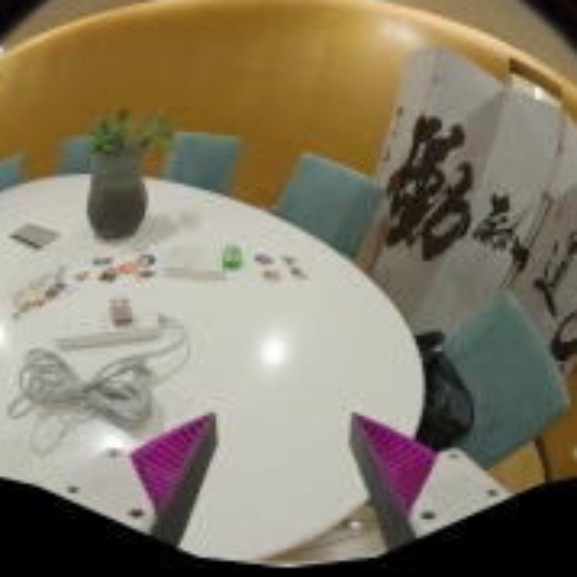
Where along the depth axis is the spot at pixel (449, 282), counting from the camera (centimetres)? 143.8 cm
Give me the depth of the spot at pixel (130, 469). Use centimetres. 7.7 cm
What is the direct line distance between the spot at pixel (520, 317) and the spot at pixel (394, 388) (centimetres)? 48.4 cm
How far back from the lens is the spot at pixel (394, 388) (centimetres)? 52.8 cm
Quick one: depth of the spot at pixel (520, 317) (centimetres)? 60.7 cm
